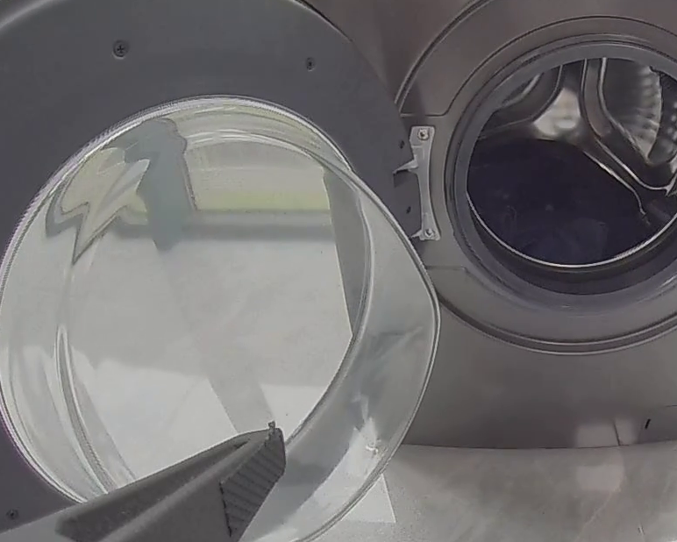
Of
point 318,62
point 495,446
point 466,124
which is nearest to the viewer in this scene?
point 318,62

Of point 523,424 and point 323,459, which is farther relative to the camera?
point 523,424

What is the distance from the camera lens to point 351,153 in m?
0.356

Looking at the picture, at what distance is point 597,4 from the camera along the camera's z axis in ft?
1.039

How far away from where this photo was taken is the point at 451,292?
539mm

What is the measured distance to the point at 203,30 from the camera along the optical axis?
23.9cm

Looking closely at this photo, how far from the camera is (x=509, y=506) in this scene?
612 millimetres

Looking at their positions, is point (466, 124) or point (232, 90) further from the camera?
point (466, 124)

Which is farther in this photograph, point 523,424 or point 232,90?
point 523,424

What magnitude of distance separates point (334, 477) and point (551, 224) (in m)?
0.451

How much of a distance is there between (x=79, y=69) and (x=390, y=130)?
24.5 cm

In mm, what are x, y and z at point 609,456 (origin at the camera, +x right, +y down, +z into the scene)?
(411, 317, 627)

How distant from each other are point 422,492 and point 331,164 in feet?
1.850

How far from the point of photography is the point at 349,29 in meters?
0.398

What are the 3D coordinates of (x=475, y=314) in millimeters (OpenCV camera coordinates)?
(165, 56, 548)

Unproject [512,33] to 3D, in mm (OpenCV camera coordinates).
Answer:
(149, -217, 358)

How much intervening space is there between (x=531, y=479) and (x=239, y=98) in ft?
2.169

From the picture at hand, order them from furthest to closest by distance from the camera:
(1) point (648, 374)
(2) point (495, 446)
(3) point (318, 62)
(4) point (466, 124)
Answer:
(2) point (495, 446) → (1) point (648, 374) → (4) point (466, 124) → (3) point (318, 62)

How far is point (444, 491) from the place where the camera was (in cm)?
66.2

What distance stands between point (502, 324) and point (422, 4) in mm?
383

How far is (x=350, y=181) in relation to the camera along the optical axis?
303 mm

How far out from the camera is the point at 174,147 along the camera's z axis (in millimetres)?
259

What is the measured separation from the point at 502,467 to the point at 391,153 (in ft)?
1.777
